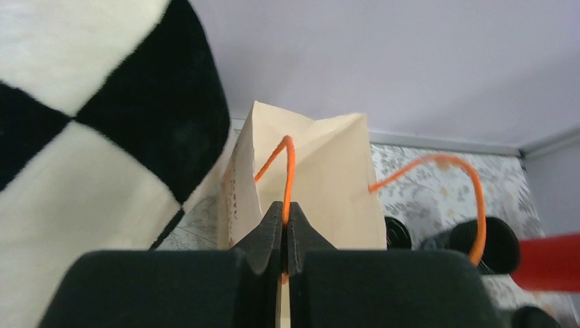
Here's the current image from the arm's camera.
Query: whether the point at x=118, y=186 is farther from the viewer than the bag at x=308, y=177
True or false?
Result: false
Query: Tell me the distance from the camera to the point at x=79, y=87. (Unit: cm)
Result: Roughly 20.2 cm.
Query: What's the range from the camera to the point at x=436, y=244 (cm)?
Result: The depth is 50.5 cm.
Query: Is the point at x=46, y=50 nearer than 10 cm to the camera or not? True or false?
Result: false
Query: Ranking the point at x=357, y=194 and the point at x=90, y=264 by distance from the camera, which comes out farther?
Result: The point at x=357, y=194, I'd say.
